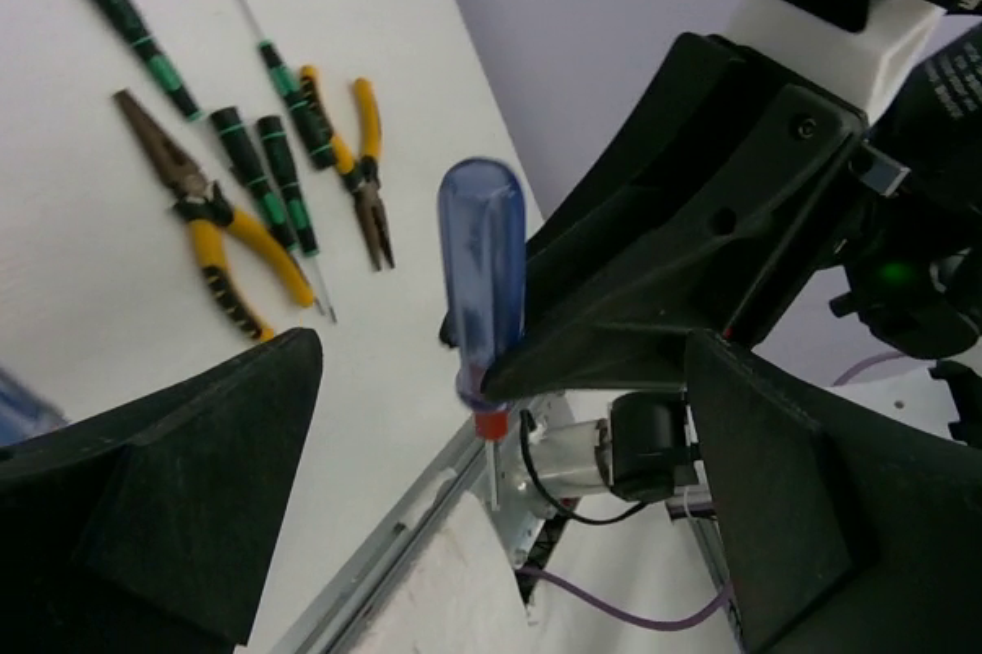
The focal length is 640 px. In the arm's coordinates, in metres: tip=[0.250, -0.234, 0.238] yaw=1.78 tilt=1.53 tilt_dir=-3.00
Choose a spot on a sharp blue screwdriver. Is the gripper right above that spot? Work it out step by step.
Sharp blue screwdriver: at (479, 194)
Where the gripper would land: (5, 497)
Gap right in the picture ≈ -0.026 m, ignoring height (the point only appears right of the landing spot because of the viewpoint)
Gap up in the picture ≈ 0.021 m
Picture right, in the arm's axes = (cos(yaw), sin(yaw)) = (cos(1.78), sin(1.78)) = (-0.208, 0.978)
Picture up, in the arm's axes = (-sin(yaw), cos(yaw)) = (-0.978, -0.208)
Move = gap right × picture right + gap up × picture up = -0.026 × (-0.208, 0.978) + 0.021 × (-0.978, -0.208) = (-0.015, -0.030) m
New position = tip + move = (0.250, -0.234) + (-0.015, -0.030) = (0.235, -0.264) m
Length of the move = √((-0.015)² + (-0.030)²) = 0.034 m
Lined up (within 0.02 m)? 0.034 ≥ 0.02, so no
